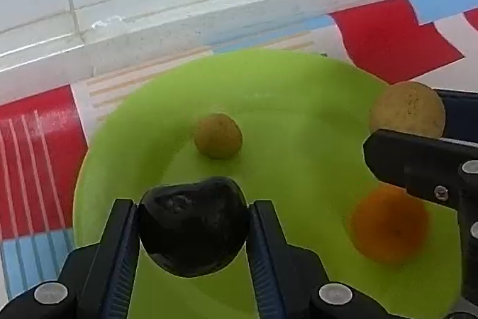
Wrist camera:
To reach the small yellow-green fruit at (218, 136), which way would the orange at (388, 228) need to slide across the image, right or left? left
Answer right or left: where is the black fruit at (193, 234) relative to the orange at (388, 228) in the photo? left
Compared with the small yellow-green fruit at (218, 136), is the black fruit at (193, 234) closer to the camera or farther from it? closer
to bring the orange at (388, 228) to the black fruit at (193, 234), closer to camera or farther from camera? closer
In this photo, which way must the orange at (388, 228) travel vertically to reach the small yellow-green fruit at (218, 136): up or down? up
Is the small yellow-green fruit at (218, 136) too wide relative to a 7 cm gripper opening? no
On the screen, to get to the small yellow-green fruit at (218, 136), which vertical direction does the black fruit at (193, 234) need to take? up
